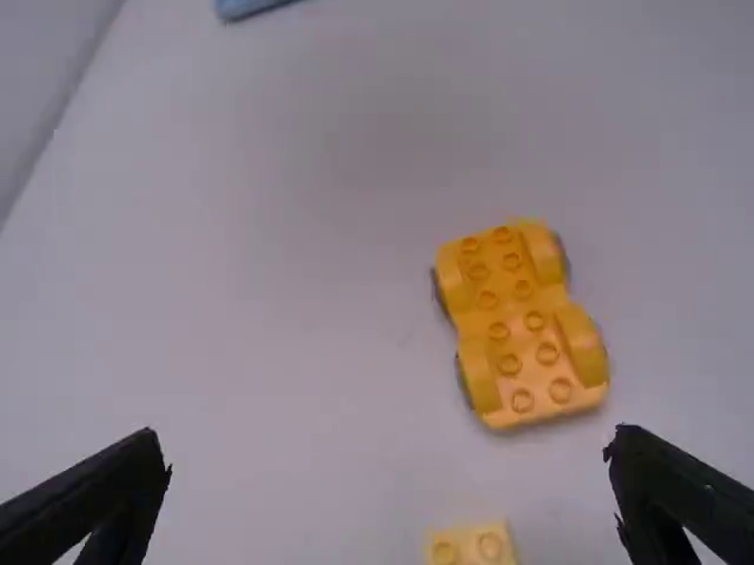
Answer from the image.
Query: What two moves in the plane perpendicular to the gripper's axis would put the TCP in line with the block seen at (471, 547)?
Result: Right 3.1 cm and down 8.9 cm.
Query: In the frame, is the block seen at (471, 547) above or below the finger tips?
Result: Below.
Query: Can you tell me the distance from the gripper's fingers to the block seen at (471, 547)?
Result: ~10.2 cm.
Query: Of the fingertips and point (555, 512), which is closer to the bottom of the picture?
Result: Point (555, 512).
